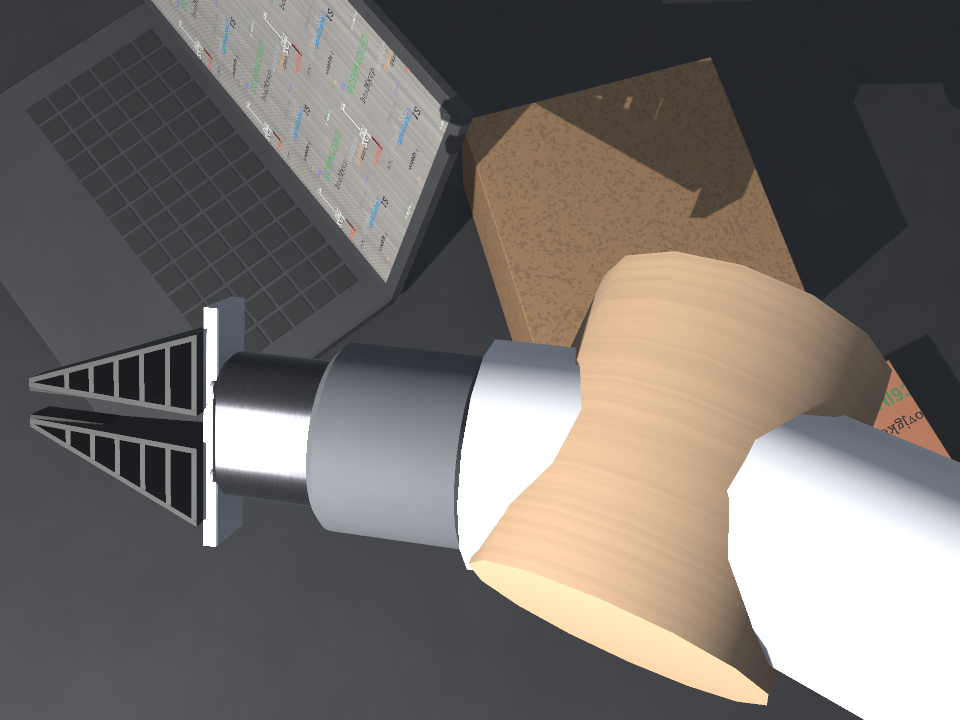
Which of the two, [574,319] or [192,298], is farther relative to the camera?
[192,298]

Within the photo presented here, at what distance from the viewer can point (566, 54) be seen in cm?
93.8

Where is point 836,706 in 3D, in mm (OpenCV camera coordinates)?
(229, 223, 786)

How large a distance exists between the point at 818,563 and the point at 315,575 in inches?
20.15

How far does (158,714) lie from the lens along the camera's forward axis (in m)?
0.784

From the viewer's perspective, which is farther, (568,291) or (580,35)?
(580,35)

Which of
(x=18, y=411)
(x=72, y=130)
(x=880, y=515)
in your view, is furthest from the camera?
(x=72, y=130)

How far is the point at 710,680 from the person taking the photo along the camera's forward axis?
0.410 metres

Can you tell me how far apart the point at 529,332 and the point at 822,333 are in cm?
38.2

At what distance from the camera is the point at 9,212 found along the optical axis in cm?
88.3

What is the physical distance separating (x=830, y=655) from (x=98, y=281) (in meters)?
0.649

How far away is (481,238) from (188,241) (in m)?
0.210

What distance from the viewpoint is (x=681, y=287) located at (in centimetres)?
40.1

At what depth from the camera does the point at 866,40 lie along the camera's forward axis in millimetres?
943

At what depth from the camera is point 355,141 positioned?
0.803 metres

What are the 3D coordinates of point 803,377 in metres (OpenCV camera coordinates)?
(0.103, 0.006, 0.388)

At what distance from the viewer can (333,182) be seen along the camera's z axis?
848 mm
